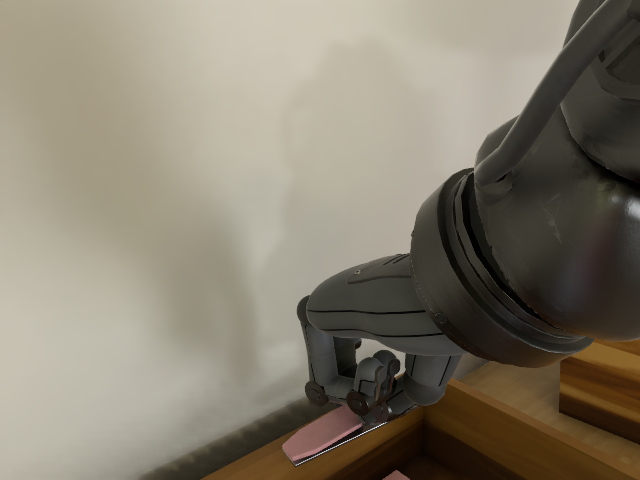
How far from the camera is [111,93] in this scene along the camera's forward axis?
0.801 ft

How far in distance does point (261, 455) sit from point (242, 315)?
76 millimetres

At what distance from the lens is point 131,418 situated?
287 mm

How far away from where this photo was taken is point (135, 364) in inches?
11.08

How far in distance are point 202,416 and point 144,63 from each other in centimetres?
19.0

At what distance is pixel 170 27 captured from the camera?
0.254 meters

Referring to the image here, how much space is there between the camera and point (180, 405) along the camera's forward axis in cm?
30.5

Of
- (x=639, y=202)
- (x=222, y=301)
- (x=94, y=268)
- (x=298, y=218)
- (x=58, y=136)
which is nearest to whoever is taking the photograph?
(x=639, y=202)

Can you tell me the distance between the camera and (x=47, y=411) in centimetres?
25.8

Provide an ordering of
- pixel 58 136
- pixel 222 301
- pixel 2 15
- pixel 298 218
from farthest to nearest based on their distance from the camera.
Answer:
1. pixel 298 218
2. pixel 222 301
3. pixel 58 136
4. pixel 2 15

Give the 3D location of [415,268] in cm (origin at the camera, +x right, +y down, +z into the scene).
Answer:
(2.9, 0.9, 17.3)

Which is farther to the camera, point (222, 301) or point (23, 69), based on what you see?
point (222, 301)

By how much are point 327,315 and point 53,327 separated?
0.413 ft

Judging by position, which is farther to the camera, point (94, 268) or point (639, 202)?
point (94, 268)

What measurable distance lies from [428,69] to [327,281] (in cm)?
20.2

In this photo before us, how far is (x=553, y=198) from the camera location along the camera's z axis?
0.128 m

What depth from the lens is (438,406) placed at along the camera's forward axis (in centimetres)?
37.4

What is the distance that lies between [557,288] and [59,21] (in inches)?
8.25

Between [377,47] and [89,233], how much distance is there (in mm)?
199

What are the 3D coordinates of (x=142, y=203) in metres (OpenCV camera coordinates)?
(-0.084, -0.017, 0.265)

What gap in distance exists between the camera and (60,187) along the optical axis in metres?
0.239

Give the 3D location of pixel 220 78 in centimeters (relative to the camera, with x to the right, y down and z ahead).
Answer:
(-4.9, -7.9, 27.6)

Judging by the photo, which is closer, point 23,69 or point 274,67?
point 23,69
